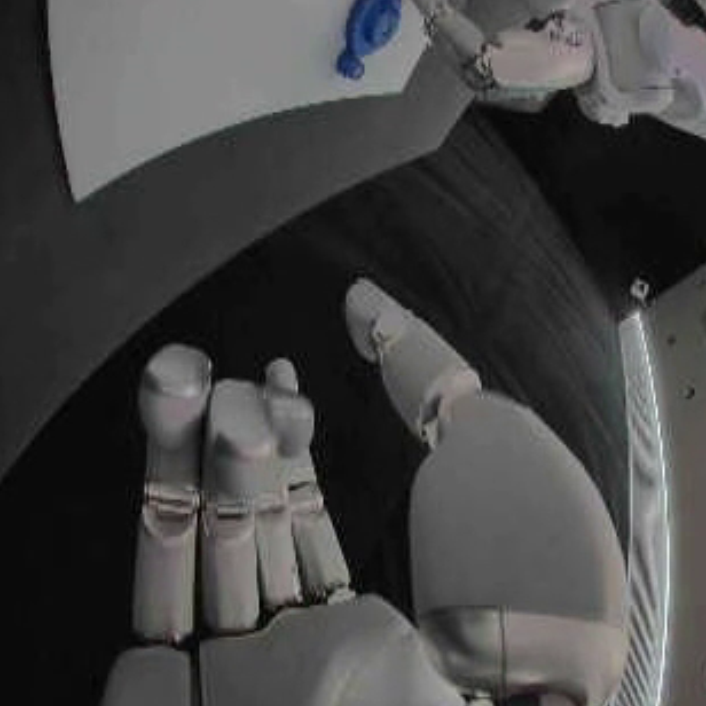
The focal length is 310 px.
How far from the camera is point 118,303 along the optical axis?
230 millimetres

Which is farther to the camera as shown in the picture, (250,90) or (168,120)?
(250,90)

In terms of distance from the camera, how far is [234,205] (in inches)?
11.79

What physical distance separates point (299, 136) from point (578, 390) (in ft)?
5.349

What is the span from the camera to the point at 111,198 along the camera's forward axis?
0.164m

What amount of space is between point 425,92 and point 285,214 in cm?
30.1

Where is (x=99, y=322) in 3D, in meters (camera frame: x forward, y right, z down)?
(0.219, -0.221, -0.031)

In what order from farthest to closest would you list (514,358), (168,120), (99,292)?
(514,358) → (99,292) → (168,120)

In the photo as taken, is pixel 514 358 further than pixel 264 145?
Yes

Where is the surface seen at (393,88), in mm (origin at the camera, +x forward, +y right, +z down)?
(369, 52, -290)

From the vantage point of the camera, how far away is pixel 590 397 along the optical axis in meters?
1.398

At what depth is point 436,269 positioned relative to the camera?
109.8cm

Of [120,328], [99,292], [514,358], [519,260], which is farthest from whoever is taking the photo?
[519,260]

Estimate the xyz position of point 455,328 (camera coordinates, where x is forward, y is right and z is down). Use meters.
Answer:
(1.018, 0.344, -0.072)

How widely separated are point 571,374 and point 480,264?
694mm

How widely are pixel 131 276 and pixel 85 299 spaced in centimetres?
4.5

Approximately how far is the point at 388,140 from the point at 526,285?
1222 mm

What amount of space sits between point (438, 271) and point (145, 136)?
1.051 m

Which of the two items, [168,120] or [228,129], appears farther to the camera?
[228,129]

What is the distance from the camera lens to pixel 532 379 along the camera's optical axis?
1148 mm

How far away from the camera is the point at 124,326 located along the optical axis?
256 mm

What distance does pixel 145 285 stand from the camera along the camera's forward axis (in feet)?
0.826

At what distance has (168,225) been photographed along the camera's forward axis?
0.770 ft
